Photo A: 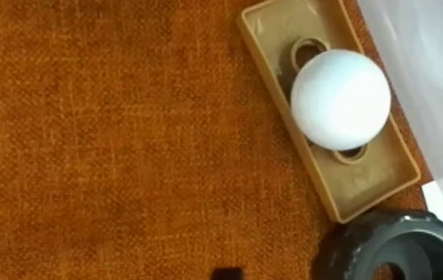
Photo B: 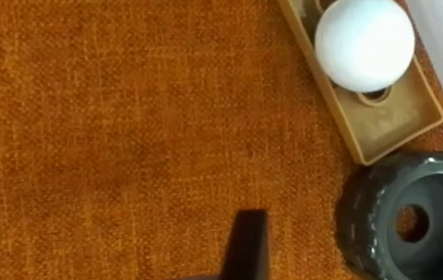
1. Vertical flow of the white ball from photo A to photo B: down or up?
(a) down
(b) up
(b) up
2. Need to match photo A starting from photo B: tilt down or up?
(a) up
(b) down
(a) up
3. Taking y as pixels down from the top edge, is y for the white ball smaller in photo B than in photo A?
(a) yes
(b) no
(a) yes
